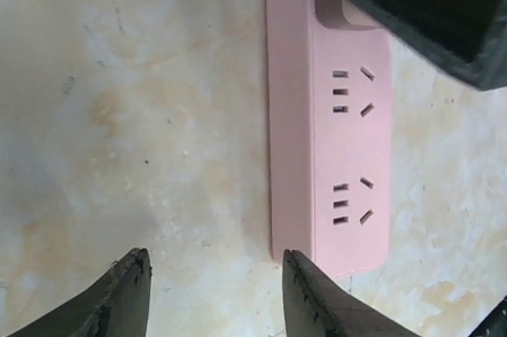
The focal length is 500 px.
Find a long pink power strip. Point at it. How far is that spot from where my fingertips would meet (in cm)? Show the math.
Where the fingertips would meet: pixel (215, 263), depth: about 14.9 cm
Long pink power strip: pixel (330, 88), depth: about 18.0 cm
Forward = object depth - fingertip depth = 18.0 - 14.9 = 3.1 cm
Right of the fingertips: about 4.2 cm
Down from the fingertips: about -5.9 cm
Total distance = sqrt(forward^2 + right^2 + down^2) = sqrt(3.1^2 + 4.2^2 + (-5.9)^2) = 7.9 cm
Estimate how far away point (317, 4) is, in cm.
17.0
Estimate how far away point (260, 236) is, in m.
0.21
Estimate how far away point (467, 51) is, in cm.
9.2
